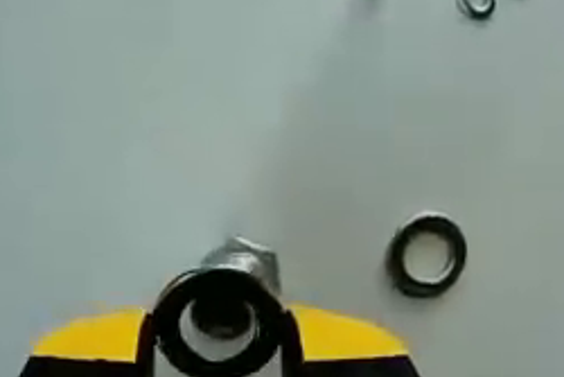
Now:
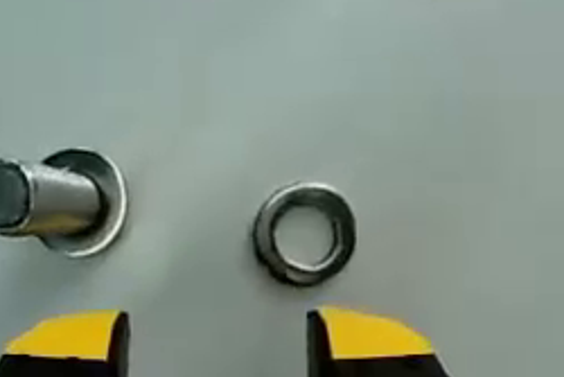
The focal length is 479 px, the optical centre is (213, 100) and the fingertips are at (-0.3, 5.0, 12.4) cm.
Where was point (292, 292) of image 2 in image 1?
[420, 300]
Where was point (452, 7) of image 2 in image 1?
[510, 33]
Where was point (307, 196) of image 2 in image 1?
[426, 223]
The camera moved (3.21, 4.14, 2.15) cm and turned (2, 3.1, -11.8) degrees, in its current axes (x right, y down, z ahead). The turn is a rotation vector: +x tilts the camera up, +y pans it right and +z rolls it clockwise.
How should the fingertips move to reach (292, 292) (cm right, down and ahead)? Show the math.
In image 1: (420, 300)
Lens distortion: too large to triangulate
Estimated depth ≈ 15.8 cm
Right of the camera ≈ 2.8 cm
Down from the camera ≈ 6.8 cm
Offset = (right, down, depth) - fingertips = (2.8, 6.8, 15.8) - (-0.3, 5.0, 12.4) = (3.1, 1.8, 3.4) cm
Would the fingertips close on that exact spot? no
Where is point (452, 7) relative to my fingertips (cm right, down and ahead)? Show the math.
In image 1: (510, 33)
Lens distortion: too large to triangulate
Estimated depth ≈ 18.0 cm
Right of the camera ≈ 10.0 cm
Down from the camera ≈ -3.9 cm
Offset = (right, down, depth) - fingertips = (10.0, -3.9, 18.0) - (-0.3, 5.0, 12.4) = (10.3, -8.9, 5.6) cm
Would the fingertips close on that exact spot? no
